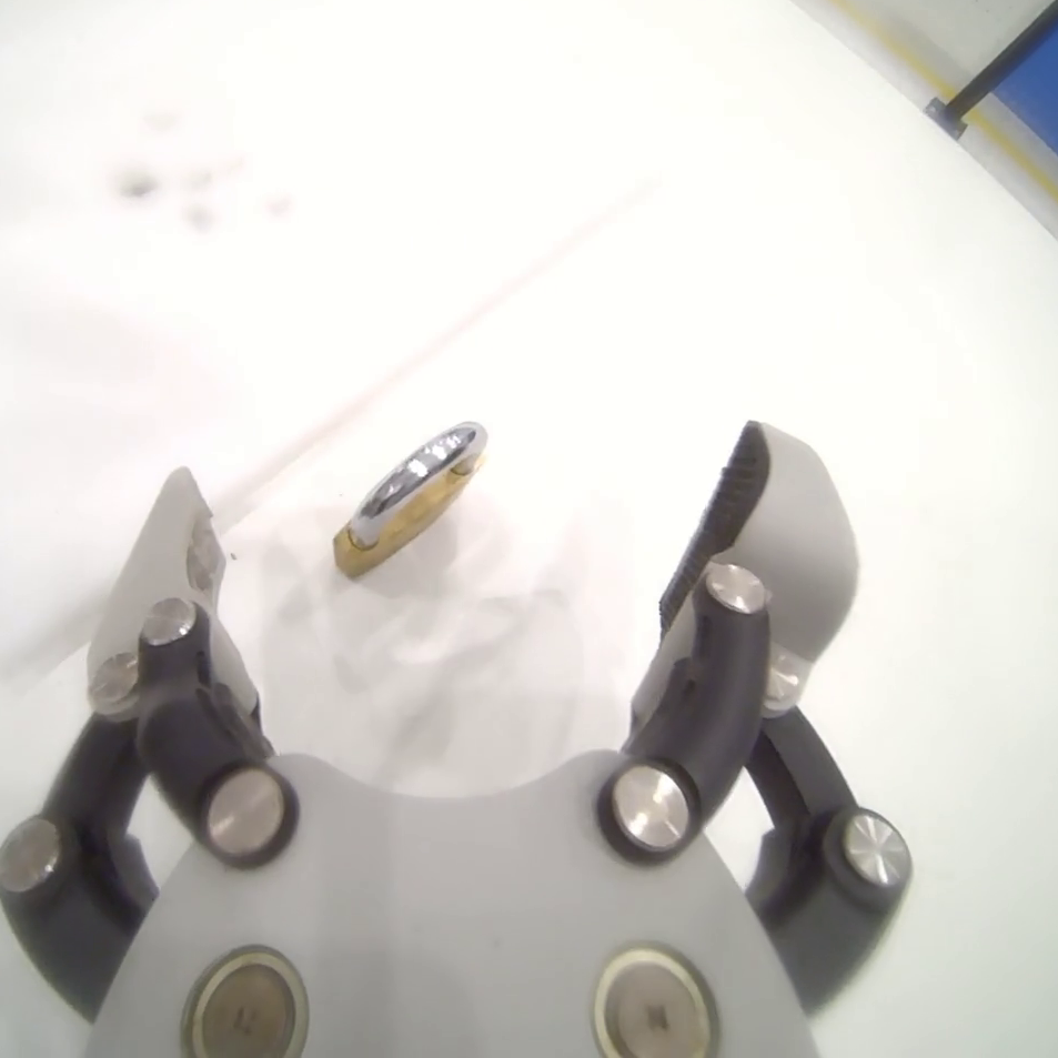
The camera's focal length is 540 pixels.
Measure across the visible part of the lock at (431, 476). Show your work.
Real span ≈ 5.7 cm
Edge pixels: (339, 569), (482, 426)
Span in pixels = √((482 − 339)² + (569 − 426)²) = 202 px
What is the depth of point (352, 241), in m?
0.193
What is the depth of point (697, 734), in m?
0.065
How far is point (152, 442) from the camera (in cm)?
15.5
